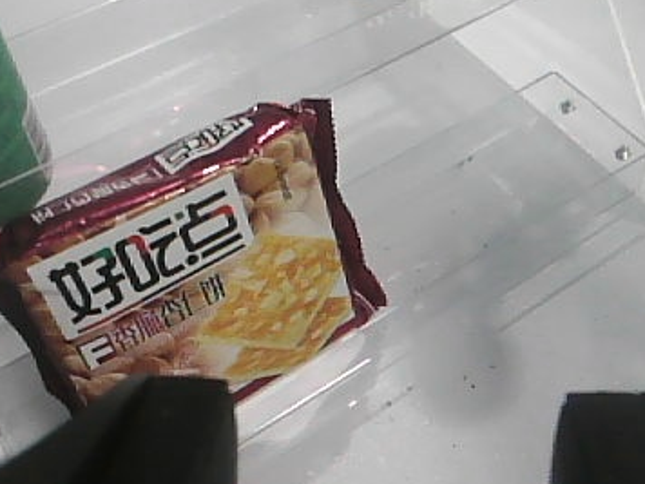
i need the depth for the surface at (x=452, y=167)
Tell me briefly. In this image, the depth of the surface at (x=452, y=167) is roughly 50.2 centimetres.
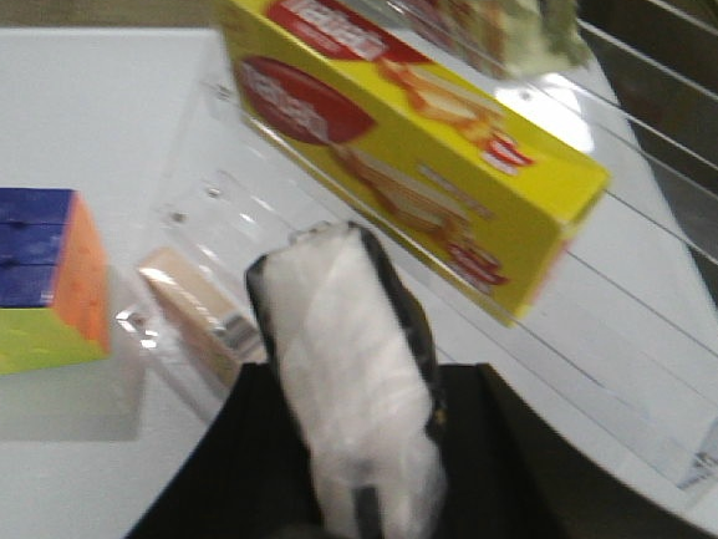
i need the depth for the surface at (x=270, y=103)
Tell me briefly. In this image, the depth of the surface at (x=270, y=103) is roughly 32.0 centimetres.
